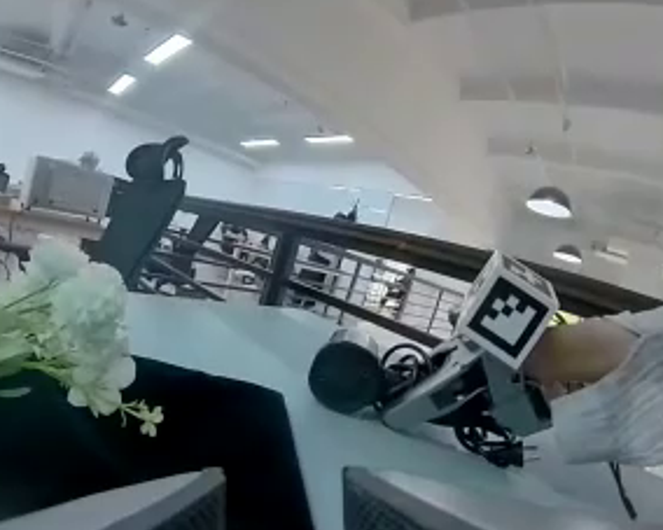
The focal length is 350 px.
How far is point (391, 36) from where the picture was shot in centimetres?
344.6

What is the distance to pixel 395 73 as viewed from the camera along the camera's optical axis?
363.1 cm

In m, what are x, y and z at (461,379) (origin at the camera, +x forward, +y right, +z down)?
(0.309, 0.122, 0.103)

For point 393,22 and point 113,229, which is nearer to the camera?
point 113,229

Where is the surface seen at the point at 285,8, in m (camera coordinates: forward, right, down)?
(2.503, -0.307, -2.061)

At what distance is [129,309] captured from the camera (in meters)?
0.443

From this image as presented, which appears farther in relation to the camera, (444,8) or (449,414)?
(444,8)

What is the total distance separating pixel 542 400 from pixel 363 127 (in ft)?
11.546

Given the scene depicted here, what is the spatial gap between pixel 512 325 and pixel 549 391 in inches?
3.85

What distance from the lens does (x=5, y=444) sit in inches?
4.79

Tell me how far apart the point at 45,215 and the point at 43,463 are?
170.5 cm

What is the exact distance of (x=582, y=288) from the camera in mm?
619

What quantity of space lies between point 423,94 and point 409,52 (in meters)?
0.537

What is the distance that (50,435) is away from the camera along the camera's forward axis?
0.146 metres

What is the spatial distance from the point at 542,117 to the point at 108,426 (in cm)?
539.1

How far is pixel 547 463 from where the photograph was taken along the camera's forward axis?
0.353m

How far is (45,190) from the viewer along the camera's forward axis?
1367 mm

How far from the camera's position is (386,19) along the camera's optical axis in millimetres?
3342

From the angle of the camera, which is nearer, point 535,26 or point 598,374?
point 598,374

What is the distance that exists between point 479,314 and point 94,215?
1920 mm

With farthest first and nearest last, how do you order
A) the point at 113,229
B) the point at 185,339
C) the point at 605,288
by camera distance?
1. the point at 113,229
2. the point at 605,288
3. the point at 185,339

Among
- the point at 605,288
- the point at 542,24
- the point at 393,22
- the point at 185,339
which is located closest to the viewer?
the point at 185,339

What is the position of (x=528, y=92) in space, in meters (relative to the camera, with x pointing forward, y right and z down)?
(3.945, 2.433, -2.134)
